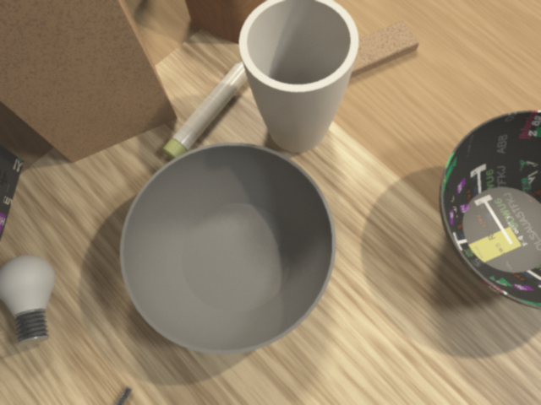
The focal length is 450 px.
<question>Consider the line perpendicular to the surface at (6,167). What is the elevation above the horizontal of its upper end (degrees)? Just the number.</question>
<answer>0</answer>
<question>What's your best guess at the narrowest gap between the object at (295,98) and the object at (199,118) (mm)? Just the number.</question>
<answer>28</answer>
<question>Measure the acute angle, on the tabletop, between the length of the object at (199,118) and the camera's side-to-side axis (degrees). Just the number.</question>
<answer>54</answer>
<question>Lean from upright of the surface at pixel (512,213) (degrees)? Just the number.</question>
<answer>90</answer>
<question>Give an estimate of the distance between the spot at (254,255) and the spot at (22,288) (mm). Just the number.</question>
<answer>135</answer>
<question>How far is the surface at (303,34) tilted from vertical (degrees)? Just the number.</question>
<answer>5</answer>
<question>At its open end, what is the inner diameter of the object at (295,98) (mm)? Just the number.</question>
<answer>52</answer>
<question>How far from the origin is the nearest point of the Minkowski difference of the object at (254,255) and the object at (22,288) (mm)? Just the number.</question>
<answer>55</answer>
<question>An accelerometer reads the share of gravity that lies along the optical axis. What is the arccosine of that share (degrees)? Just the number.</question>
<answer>19</answer>
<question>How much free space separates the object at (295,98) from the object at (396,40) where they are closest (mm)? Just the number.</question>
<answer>24</answer>
